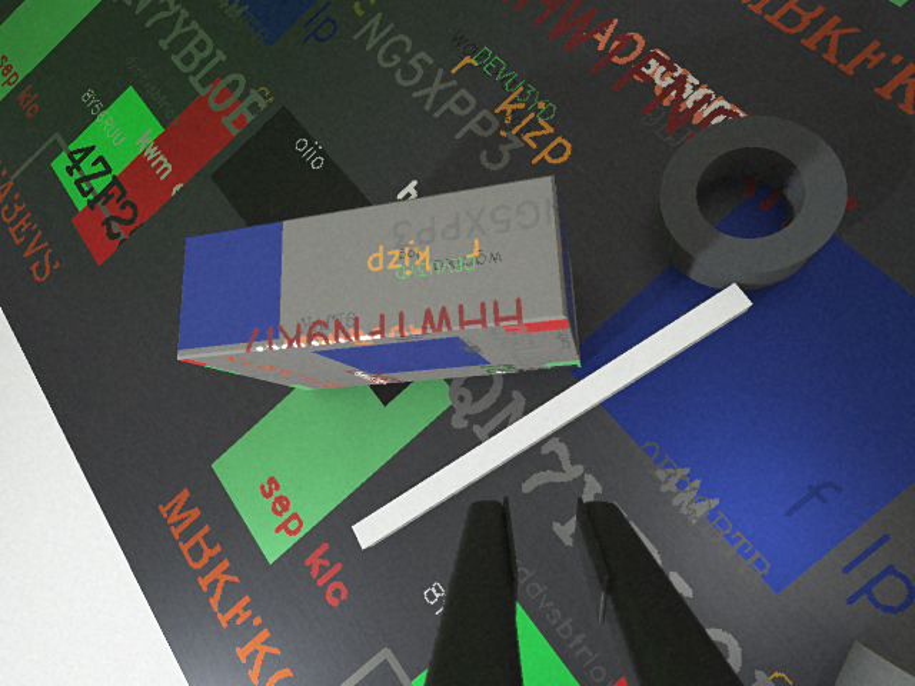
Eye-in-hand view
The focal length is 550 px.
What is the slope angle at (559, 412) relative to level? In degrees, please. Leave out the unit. 1
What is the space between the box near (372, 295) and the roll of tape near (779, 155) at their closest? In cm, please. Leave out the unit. 3.2
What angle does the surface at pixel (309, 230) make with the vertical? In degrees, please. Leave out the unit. 90
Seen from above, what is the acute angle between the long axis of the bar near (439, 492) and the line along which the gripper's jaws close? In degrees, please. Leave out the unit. 31
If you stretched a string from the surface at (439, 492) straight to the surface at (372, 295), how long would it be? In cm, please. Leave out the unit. 8.3
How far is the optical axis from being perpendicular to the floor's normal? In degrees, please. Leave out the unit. 71
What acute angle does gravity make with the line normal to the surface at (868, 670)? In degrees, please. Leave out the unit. 67
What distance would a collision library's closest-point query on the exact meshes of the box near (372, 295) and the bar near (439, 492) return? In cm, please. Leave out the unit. 0.5
